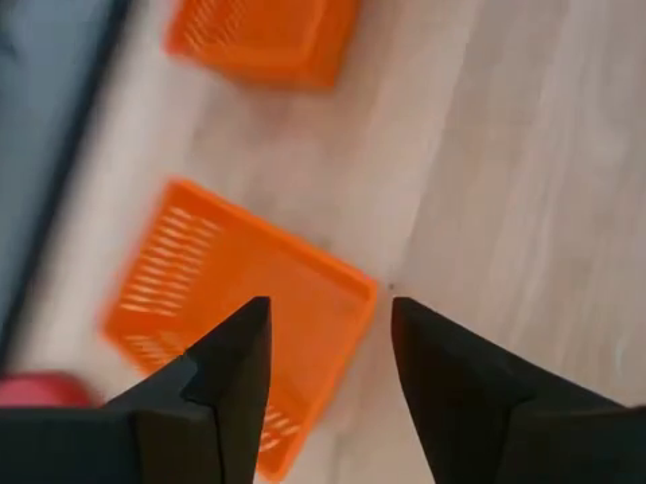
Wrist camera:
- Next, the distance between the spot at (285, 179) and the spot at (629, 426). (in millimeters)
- 283 mm
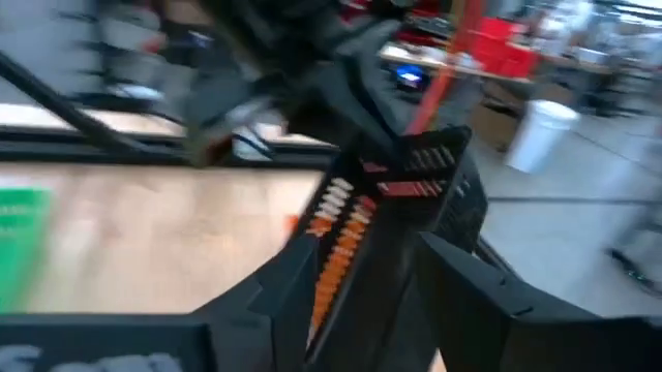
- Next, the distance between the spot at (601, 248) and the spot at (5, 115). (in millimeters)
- 2942 mm
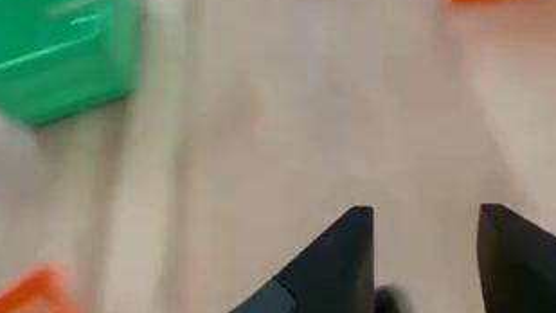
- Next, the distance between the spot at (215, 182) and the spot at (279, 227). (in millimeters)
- 58 mm
